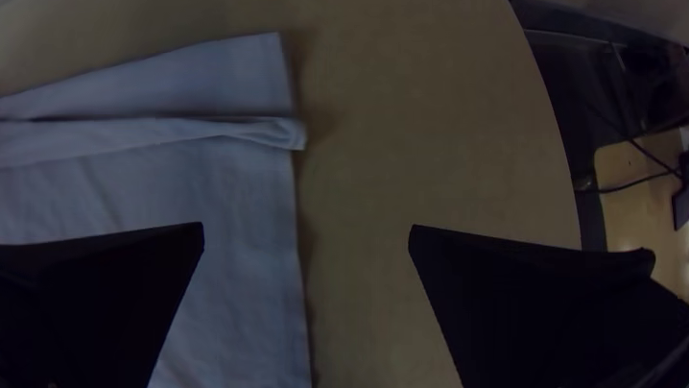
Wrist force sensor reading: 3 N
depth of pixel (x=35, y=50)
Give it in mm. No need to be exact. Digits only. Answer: 246
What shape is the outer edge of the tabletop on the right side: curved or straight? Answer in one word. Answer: Curved
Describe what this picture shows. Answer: A dim view from above shows two dark gripper fingers over a tan table with a light grey-blue piece of fabric lying on its left side.
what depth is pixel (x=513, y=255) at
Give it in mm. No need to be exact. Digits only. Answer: 64
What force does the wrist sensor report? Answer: The wrist sensor reports a force of 3 N.
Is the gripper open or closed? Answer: The gripper is open.
